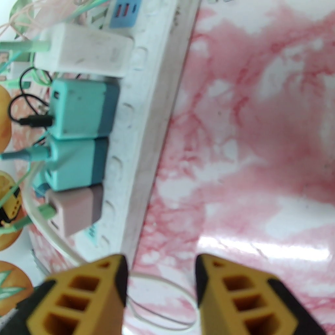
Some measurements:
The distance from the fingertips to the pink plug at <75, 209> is 10 centimeters.
